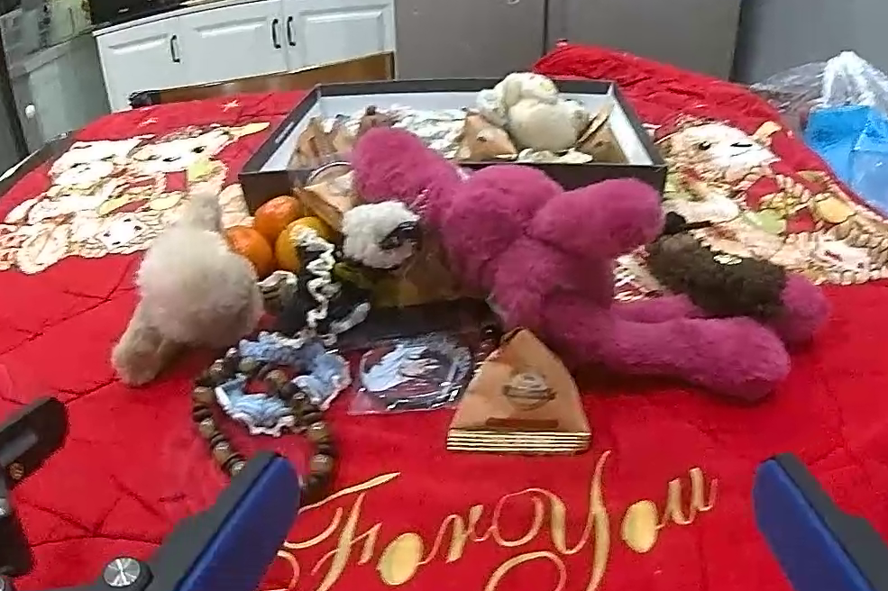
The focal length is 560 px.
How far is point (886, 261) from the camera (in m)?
0.343
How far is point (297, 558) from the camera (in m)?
0.178
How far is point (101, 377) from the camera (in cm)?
24.0
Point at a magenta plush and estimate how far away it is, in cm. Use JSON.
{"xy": [535, 247], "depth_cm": 23.2}
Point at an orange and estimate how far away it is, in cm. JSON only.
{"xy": [275, 214], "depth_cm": 33.1}
